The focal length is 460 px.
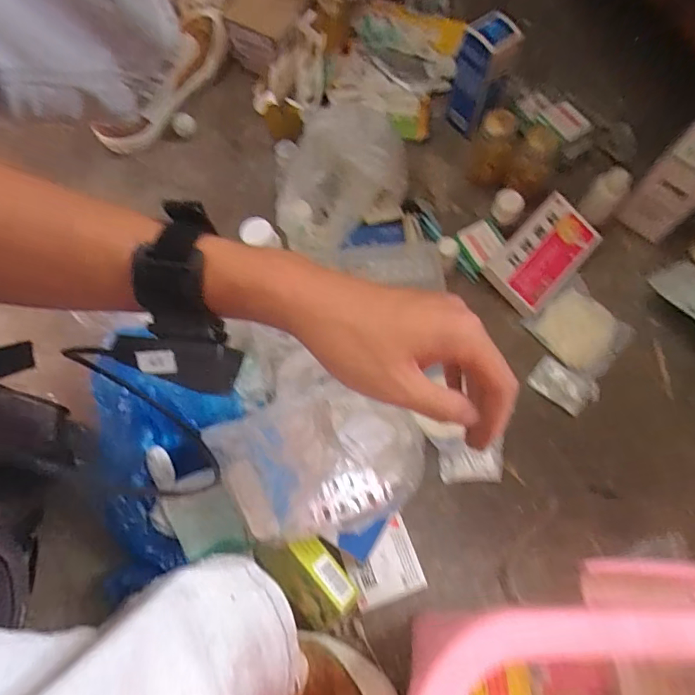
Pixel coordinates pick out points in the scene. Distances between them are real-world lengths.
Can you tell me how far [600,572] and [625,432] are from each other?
28.1 cm

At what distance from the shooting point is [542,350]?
21.43 inches

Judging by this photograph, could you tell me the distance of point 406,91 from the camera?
0.672m

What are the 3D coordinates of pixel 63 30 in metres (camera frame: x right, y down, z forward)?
(-0.261, -0.292, 0.425)

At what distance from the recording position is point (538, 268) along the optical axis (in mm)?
553

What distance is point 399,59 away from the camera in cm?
68.0

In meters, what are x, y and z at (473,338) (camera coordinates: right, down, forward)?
(0.065, -0.005, 0.240)

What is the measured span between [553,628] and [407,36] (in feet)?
2.551

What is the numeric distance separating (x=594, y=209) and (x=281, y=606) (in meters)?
0.553

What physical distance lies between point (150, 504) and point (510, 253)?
486 millimetres

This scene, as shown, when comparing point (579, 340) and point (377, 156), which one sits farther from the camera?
point (579, 340)

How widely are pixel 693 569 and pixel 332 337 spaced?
0.268m

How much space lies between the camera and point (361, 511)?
1.438 feet

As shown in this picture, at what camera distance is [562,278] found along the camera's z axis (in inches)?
22.01

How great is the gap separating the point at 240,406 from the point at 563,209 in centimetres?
45.0

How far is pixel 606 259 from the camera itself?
56.7cm

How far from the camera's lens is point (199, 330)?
263 millimetres

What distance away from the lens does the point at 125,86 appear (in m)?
0.530

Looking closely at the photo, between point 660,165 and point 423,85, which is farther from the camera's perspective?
point 423,85

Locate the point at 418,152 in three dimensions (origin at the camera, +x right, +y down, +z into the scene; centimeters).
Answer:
(9.9, -27.0, 63.8)

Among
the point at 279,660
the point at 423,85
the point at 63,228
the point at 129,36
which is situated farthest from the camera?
the point at 423,85

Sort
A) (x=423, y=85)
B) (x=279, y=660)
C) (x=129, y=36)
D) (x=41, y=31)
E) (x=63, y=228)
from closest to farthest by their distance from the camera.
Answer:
(x=63, y=228) → (x=279, y=660) → (x=41, y=31) → (x=129, y=36) → (x=423, y=85)

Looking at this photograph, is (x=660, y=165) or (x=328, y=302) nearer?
(x=328, y=302)
